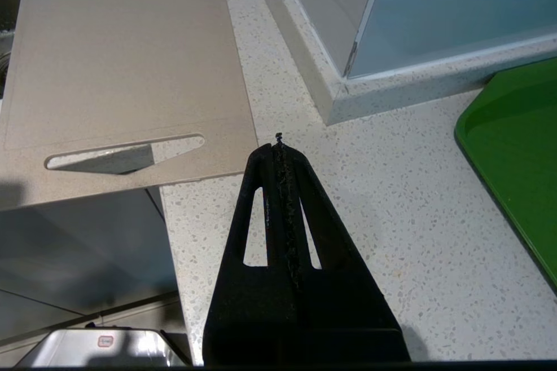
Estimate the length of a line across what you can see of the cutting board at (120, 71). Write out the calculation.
Actual size ≈ 26.6 cm
Edge pixels: (5, 89), (237, 53)
Size in the image = √((237 − 5)² + (89 − 53)²) = 235 px
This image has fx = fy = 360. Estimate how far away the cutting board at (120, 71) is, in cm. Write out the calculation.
Depth = focal length × actual size / size in the image = 360 × 26.6 / 235 = 40.7 cm
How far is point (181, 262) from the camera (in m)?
0.296
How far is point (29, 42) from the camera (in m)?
0.443
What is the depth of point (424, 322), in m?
0.262
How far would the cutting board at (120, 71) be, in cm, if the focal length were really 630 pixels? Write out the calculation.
Depth = focal length × actual size / size in the image = 630 × 26.6 / 235 = 71.3 cm
